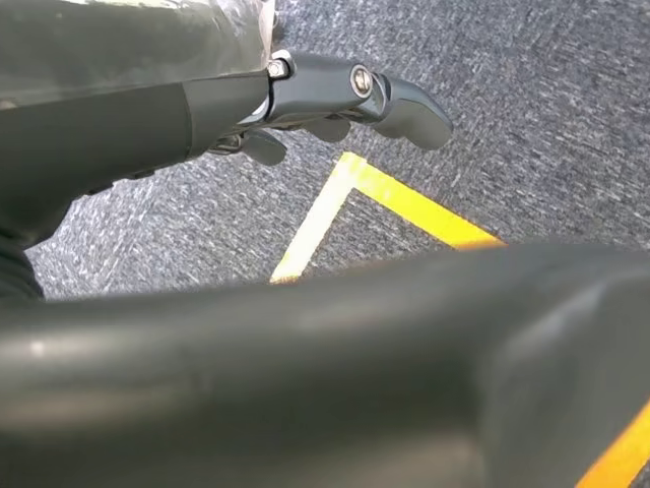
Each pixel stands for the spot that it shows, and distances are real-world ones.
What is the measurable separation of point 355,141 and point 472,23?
0.813 ft

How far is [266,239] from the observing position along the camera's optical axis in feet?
2.39

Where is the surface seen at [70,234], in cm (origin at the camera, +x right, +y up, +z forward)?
(-51.6, 1.9, 88.1)

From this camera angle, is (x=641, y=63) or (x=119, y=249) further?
(x=119, y=249)

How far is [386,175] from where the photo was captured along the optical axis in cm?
67.5

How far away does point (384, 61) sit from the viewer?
2.306 ft

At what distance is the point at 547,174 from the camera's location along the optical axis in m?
0.60

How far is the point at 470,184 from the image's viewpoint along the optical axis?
63.0 cm

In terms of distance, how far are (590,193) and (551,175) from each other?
0.175 feet

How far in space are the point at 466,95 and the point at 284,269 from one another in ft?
1.26

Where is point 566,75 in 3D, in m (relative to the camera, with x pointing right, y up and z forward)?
(0.336, 0.234, 0.608)

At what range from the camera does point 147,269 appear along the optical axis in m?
0.80

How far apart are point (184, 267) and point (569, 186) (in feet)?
2.03

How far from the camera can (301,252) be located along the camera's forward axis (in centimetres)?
70.4

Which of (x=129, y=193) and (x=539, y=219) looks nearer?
(x=539, y=219)

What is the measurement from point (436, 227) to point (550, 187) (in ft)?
0.53

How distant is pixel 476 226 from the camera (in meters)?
0.62

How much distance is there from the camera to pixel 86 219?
0.87m

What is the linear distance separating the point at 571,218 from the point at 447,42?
0.32 meters

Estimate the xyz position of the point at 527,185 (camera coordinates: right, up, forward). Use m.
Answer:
(0.280, 0.081, 0.604)
